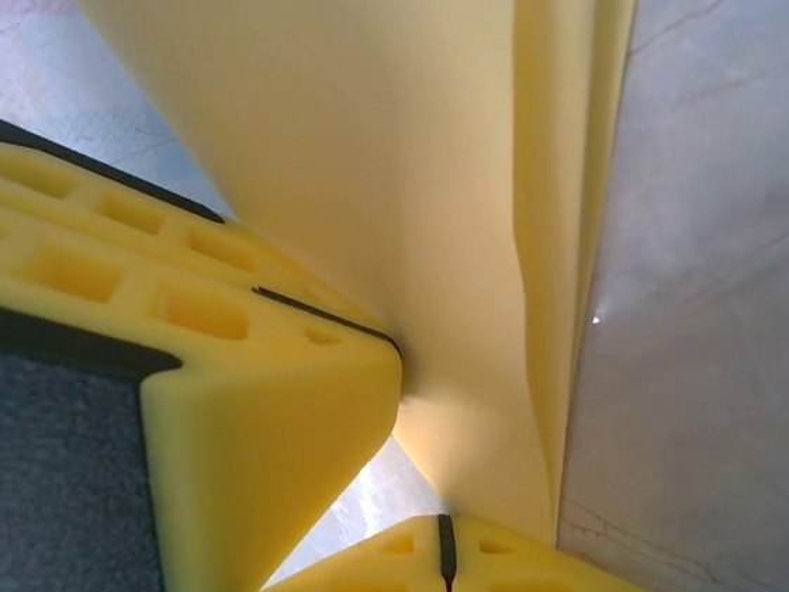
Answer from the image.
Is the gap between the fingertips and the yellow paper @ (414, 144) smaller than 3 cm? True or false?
false
